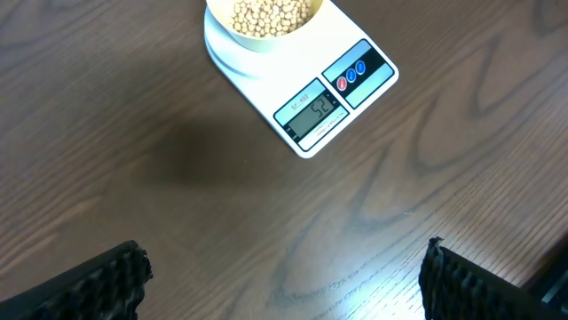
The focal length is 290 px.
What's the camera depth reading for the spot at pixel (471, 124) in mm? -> 331 millimeters
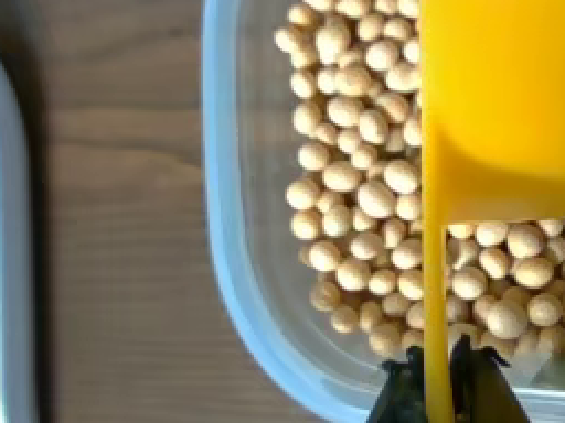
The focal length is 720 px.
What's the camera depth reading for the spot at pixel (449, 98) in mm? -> 87 millimeters
